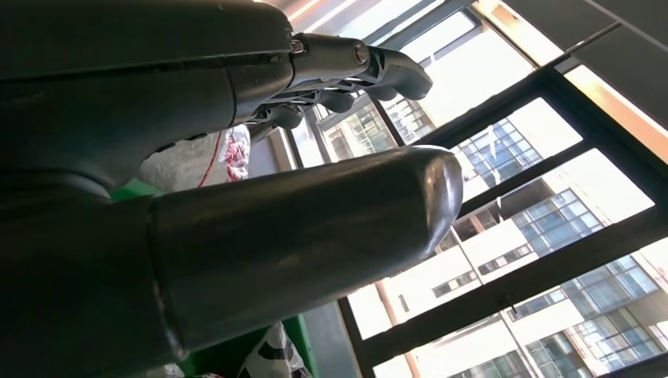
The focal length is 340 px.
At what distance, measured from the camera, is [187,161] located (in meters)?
0.405

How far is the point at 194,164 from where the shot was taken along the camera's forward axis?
415 mm
